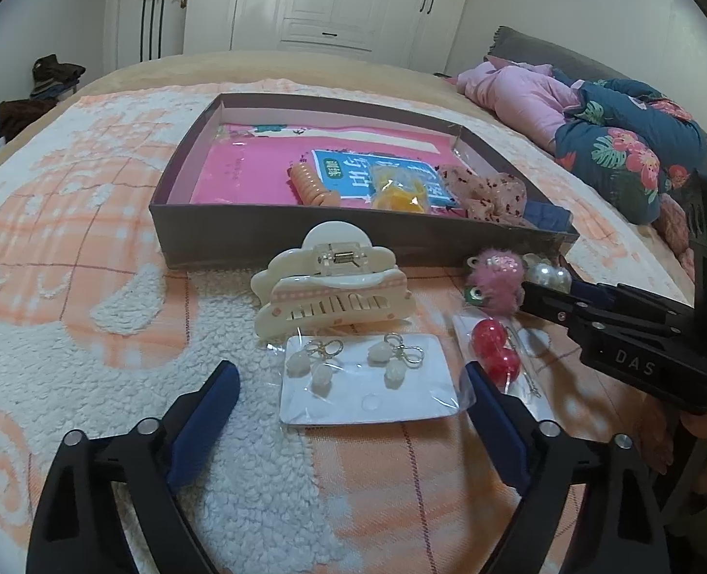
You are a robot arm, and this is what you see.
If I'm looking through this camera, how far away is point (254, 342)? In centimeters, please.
12.2 cm
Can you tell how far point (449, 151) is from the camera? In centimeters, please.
34.9 cm
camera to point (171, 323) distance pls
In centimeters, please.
11.7 cm
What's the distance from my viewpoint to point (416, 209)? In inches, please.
7.6 in
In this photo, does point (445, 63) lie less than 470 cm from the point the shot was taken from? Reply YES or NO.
YES
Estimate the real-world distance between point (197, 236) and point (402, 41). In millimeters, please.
2906 mm
